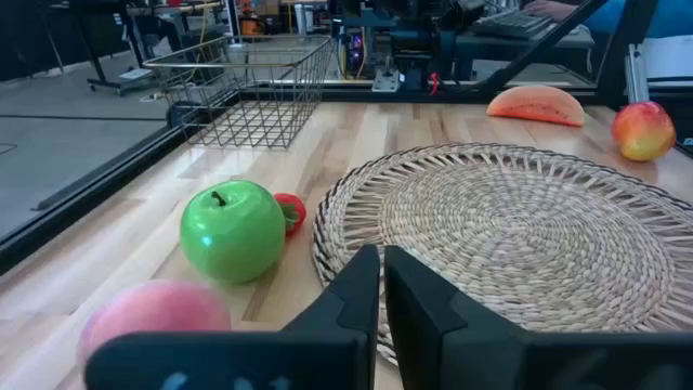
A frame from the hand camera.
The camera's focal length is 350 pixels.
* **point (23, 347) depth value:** 21.5 centimeters
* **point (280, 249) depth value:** 26.0 centimeters
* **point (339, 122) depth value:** 51.8 centimeters
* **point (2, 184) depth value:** 198.0 centimeters
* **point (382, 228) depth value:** 28.6 centimeters
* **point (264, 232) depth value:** 24.9 centimeters
